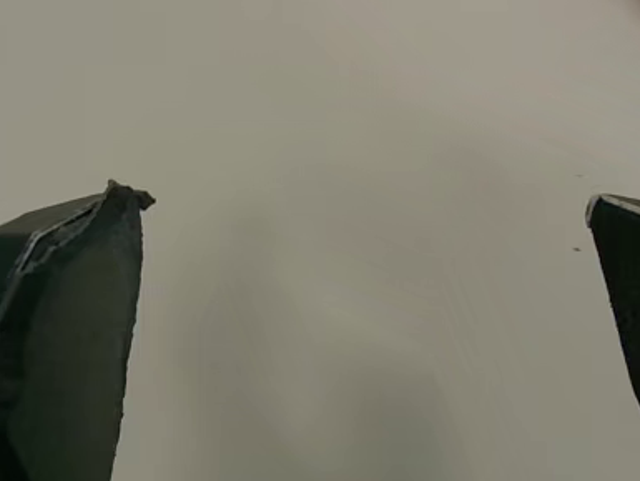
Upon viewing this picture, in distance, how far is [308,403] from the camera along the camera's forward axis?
122 mm

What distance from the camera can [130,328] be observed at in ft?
0.304

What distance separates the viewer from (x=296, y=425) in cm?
11.9

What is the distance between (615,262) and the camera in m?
0.092

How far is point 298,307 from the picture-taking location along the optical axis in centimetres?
13.1
